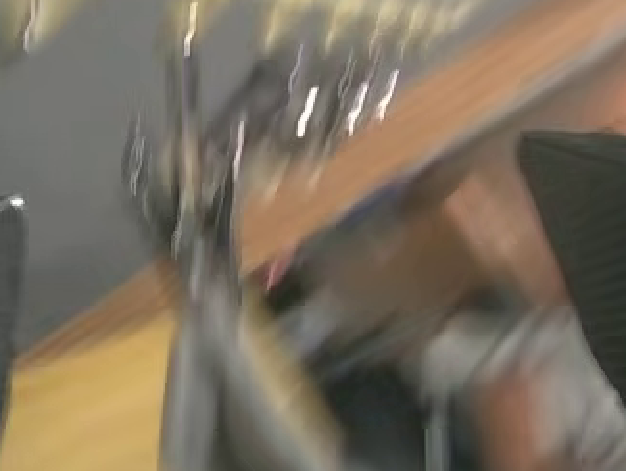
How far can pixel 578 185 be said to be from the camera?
0.107m

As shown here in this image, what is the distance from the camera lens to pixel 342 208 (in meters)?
0.500

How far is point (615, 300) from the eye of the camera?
10.0cm

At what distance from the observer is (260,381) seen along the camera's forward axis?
0.172 m

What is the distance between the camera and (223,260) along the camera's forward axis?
0.613ft

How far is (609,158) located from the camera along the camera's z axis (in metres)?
0.100
